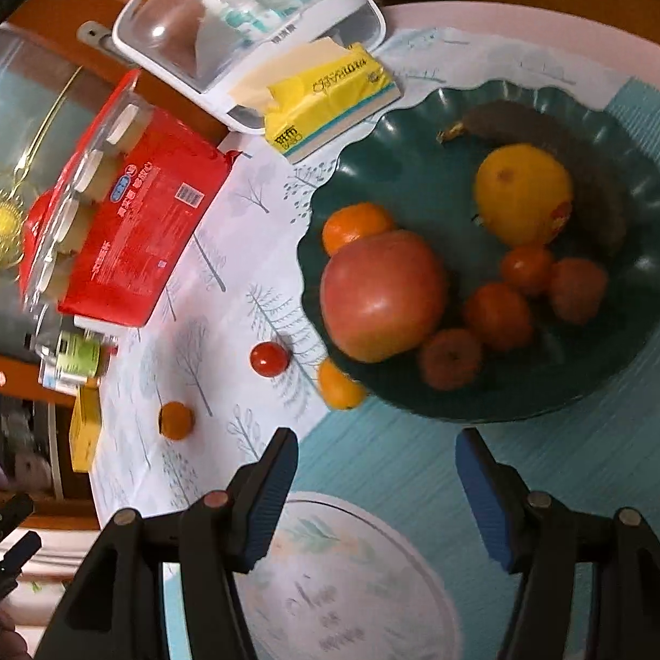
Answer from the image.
<question>Measure the width of the cherry tomato seen at (268, 357) from the image. Report lengths in inches.</question>
<answer>About 1.1 inches</answer>
<question>How far into the scene is the plate seen at (400, 169), counting from the camera, in inches?</question>
<answer>About 8.8 inches</answer>
